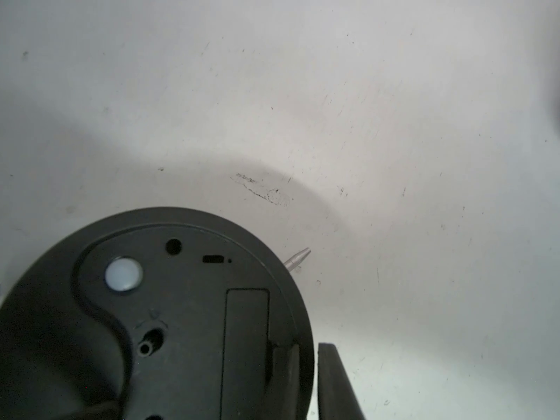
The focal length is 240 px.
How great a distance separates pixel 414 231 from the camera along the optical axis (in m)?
0.156

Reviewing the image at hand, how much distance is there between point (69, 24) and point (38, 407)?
182 mm

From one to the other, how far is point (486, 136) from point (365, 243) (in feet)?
0.408

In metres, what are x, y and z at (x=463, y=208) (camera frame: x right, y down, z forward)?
(0.130, -0.001, 0.164)

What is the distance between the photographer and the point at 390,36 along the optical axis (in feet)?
0.568

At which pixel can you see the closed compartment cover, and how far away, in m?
[247,345], 0.096 m

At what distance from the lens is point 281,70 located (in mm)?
158

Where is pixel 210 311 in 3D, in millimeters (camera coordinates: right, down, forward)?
(-29, 40, 98)

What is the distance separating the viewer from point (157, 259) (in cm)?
10.0

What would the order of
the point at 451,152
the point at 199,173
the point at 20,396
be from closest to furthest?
1. the point at 20,396
2. the point at 199,173
3. the point at 451,152

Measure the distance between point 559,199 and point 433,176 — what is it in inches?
4.16

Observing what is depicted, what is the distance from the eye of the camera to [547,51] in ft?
0.620

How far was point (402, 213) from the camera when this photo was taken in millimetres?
156

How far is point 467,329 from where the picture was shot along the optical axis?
15.2cm

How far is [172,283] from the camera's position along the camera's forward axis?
3.89 inches

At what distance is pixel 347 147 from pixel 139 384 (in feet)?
0.518

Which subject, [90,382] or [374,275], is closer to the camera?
[90,382]

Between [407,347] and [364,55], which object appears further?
[364,55]
